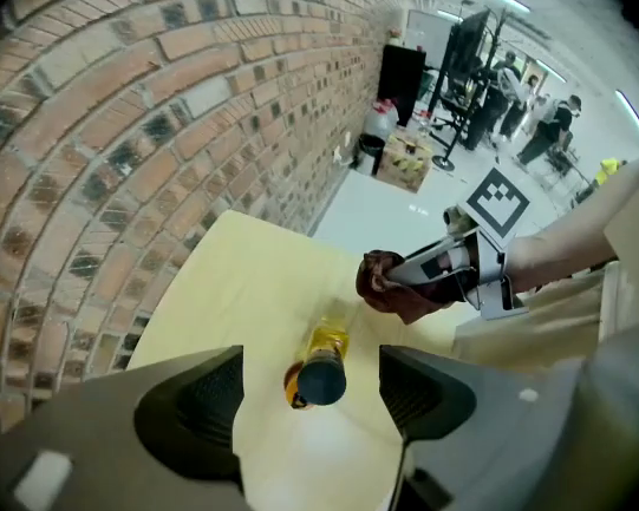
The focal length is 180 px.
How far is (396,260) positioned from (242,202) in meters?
0.47

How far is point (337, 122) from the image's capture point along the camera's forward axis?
92.4 centimetres

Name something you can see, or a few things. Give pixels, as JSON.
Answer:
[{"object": "untouched yellow bottle", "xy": [323, 364]}]

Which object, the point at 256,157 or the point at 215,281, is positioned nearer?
the point at 215,281

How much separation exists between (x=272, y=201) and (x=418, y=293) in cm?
60.1

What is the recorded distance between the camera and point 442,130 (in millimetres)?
2165

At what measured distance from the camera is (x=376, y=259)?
0.695 feet

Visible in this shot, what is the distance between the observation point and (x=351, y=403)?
9.69 inches

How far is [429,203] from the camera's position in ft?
4.76

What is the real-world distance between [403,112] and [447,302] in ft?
7.20

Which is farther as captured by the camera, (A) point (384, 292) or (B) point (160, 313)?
(B) point (160, 313)

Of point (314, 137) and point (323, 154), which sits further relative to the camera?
point (323, 154)

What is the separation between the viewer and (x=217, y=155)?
0.35 m

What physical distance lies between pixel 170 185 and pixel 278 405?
459 millimetres

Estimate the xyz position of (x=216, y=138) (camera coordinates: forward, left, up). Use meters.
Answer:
(0.328, 0.228, 0.268)

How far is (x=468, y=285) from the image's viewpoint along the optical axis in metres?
0.17

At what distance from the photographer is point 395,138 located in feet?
4.58

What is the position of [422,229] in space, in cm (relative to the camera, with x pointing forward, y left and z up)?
(132.9, -82.4, 21.2)
